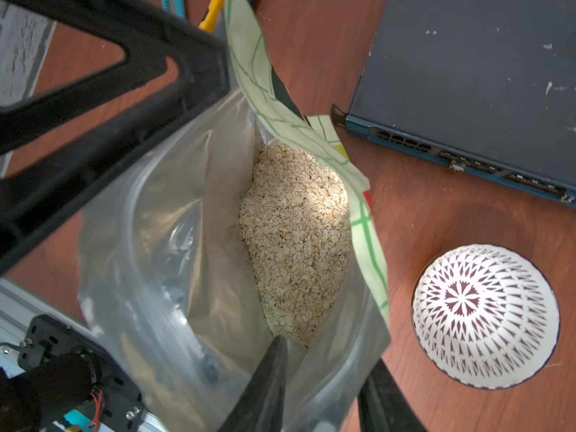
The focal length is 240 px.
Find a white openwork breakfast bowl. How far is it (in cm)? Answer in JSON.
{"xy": [485, 309], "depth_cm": 24.2}
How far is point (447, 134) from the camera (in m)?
0.23
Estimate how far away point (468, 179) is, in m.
0.27
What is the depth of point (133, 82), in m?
0.11
